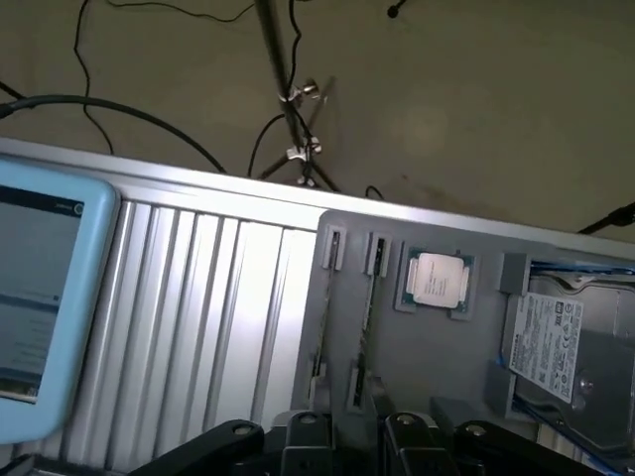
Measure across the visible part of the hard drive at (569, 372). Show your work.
True size ≈ 10.0 cm
Edge pixels: (569, 273), (569, 437)
Size in pixels = 437 - 273 = 164 px
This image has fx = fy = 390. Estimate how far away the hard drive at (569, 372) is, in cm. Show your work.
Distance = focal length * true size / size in pixels = 390 * 10.0 / 164 = 23.8 cm
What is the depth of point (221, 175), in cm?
34.5
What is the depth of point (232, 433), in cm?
9.2
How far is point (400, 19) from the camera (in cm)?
122.6
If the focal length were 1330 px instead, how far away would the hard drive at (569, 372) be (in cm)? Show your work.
Distance = focal length * true size / size in pixels = 1330 * 10.0 / 164 = 81.1 cm
